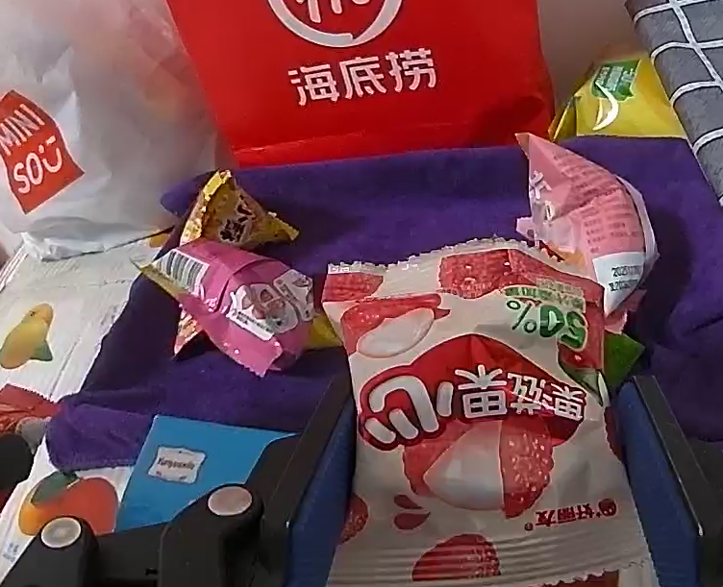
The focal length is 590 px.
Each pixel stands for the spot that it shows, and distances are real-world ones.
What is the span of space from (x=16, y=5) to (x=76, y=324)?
0.740 feet

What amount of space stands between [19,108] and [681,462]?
1.461ft

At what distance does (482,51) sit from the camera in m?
0.316

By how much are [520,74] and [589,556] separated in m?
0.294

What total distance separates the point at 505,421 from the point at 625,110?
0.296 metres

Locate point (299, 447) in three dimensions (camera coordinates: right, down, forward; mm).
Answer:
(-11, 25, 96)

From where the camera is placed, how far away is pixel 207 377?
0.325 m

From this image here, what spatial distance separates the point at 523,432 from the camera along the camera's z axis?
0.099 m

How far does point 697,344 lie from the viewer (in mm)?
227

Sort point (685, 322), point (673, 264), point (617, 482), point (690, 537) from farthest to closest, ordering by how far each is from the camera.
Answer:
point (673, 264) → point (685, 322) → point (617, 482) → point (690, 537)

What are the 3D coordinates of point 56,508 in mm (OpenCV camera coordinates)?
(-182, 125, 296)

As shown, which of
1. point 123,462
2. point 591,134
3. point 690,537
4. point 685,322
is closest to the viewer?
point 690,537

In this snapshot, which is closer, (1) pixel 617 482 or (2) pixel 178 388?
(1) pixel 617 482

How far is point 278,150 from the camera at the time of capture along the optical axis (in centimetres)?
40.2

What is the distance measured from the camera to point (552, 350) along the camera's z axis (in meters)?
0.105

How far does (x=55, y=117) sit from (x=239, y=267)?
8.48 inches

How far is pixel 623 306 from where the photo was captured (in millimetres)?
229

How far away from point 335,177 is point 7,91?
25.2 cm

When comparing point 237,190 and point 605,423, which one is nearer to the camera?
point 605,423

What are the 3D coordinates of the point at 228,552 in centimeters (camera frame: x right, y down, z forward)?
(-2.0, 3.5, 7.5)

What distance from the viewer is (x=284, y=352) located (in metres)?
0.256

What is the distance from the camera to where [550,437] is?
0.099 meters

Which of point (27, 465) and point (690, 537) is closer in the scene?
point (690, 537)
